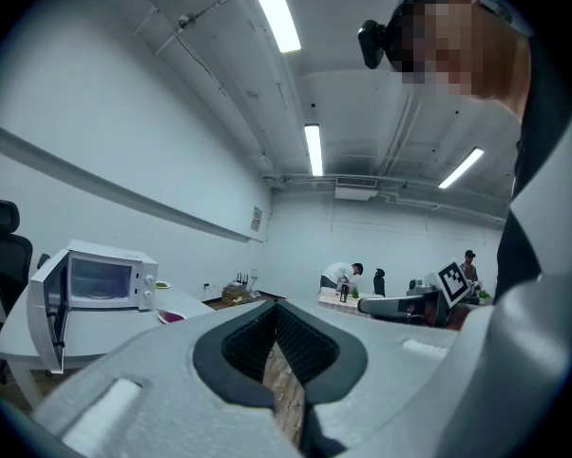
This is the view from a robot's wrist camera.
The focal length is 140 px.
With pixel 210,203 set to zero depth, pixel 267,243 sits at 1.96 metres.
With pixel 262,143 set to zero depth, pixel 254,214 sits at 0.90 metres.
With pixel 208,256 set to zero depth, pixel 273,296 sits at 1.34 metres.
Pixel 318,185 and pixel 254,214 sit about 1.92 metres from each other.
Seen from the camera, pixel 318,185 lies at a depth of 3.82 metres.
